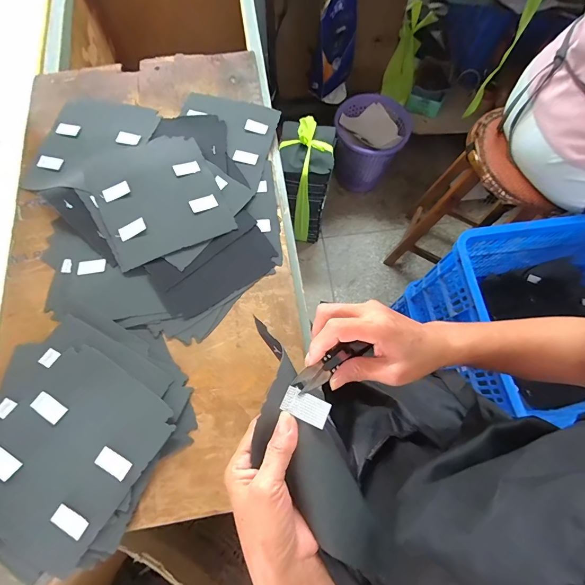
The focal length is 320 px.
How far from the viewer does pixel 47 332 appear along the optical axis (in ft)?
1.35

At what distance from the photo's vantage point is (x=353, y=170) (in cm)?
133.9

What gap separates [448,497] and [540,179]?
729 mm

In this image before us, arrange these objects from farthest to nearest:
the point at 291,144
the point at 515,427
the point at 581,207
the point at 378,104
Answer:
the point at 378,104 → the point at 291,144 → the point at 581,207 → the point at 515,427

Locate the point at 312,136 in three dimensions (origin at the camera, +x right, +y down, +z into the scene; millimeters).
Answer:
(62, -487, 1000)

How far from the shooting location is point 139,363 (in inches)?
15.70

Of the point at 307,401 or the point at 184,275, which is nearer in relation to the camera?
the point at 307,401

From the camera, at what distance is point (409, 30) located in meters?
1.44

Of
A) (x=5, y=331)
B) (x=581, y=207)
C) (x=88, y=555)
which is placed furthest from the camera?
(x=581, y=207)

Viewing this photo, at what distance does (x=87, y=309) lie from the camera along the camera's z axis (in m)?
0.42

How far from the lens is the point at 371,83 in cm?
163.4

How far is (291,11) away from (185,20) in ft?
2.36

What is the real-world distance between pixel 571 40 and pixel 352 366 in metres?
0.78

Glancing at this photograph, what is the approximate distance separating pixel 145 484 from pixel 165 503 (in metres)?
0.03

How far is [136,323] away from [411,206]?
4.365 feet

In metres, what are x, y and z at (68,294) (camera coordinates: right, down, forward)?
(-0.298, 0.003, 0.425)

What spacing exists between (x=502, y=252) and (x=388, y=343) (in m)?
0.70

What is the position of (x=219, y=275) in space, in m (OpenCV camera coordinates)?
(-0.102, -0.023, 0.443)

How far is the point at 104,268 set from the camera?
1.429 ft

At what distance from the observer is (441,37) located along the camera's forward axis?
158.7 cm

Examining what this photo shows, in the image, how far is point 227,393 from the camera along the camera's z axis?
1.316 ft

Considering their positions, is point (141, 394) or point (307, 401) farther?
point (141, 394)
